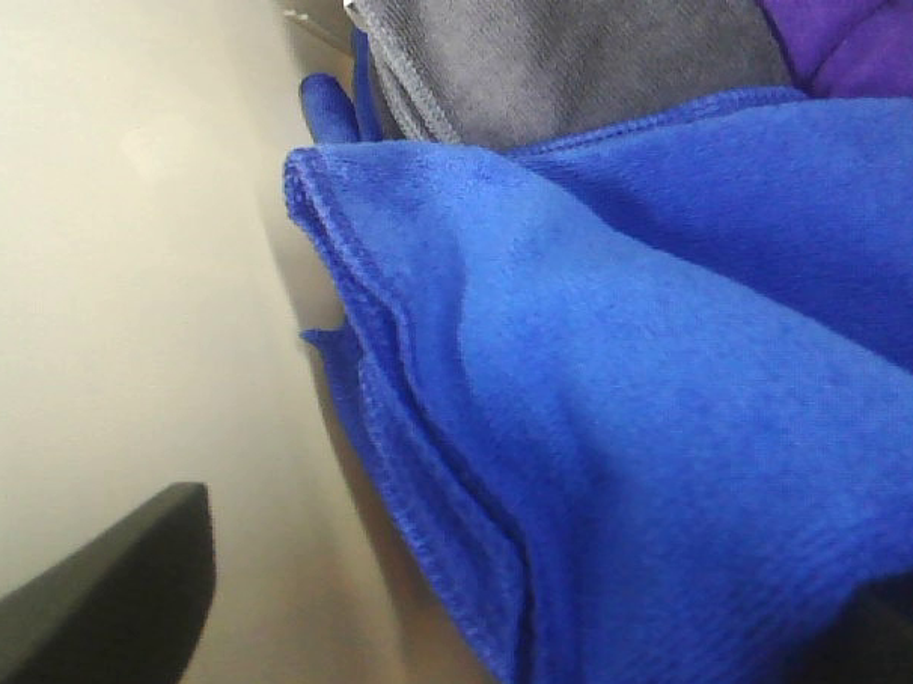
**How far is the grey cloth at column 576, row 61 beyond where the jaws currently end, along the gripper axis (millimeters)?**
87 millimeters

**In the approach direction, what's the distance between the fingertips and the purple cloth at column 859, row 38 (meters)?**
0.086 meters

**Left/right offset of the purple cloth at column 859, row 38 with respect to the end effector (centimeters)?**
right: 9.6 centimeters

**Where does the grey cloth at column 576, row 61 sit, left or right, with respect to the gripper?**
right

